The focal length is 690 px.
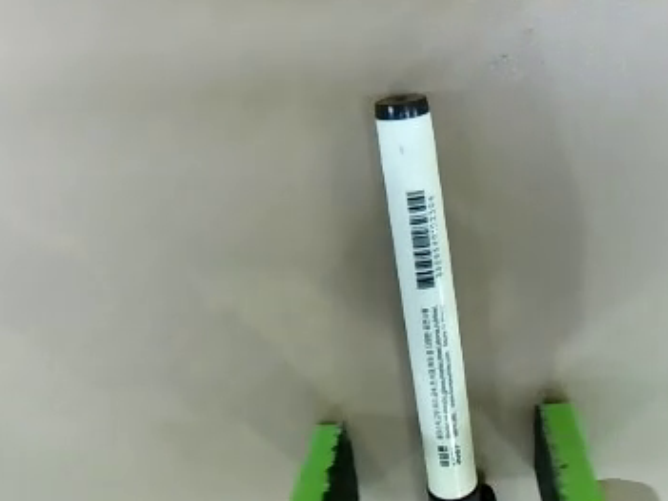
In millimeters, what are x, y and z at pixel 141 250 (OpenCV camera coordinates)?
(-40, 0, 141)

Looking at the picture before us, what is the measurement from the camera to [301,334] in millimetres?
145

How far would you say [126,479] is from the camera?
0.167 m

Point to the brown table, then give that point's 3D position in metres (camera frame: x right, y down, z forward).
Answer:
(71, 160), at (-0.054, -0.018, 0.134)

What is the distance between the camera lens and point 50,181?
137 millimetres

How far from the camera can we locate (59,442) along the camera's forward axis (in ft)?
0.540

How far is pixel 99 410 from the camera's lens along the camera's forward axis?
159 mm

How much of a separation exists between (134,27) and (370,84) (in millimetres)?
46

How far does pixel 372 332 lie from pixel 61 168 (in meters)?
0.073

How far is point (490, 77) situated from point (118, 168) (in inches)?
2.94

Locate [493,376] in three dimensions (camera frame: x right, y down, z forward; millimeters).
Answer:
(35, 28, 146)

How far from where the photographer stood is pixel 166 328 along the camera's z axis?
0.485ft

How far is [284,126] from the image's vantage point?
12.8cm

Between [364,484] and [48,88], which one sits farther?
[364,484]

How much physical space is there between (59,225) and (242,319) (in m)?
0.044

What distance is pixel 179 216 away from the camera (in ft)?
0.450

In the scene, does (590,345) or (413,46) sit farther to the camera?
(590,345)
